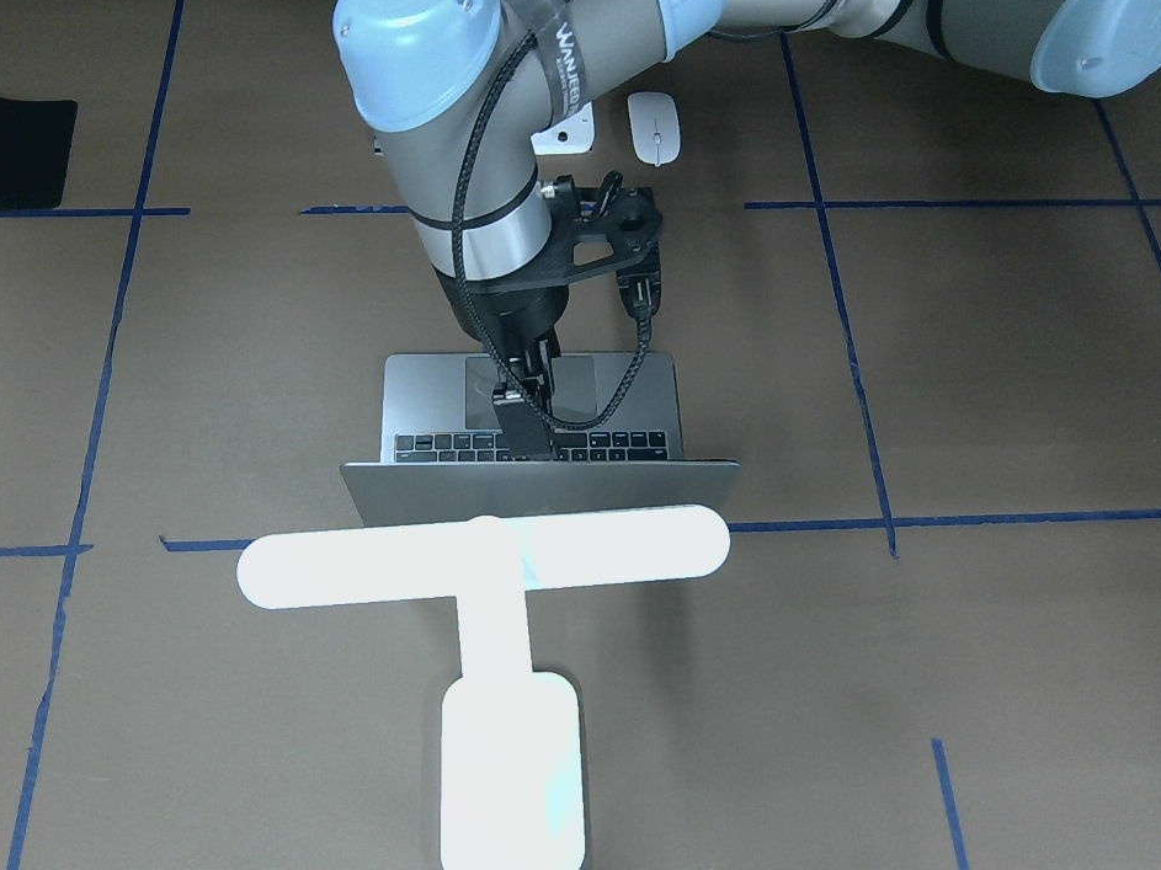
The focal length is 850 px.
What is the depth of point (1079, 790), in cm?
76.3
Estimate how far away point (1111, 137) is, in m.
1.082
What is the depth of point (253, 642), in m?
0.785
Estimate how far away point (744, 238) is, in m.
0.998
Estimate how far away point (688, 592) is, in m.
0.820
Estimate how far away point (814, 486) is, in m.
0.876
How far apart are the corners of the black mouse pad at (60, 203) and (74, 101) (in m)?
0.148
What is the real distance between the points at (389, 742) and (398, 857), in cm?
9.2
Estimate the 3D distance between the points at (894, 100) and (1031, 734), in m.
0.768
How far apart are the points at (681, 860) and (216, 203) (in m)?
0.844
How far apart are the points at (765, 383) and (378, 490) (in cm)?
46.1
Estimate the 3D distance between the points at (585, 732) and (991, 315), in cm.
65.3
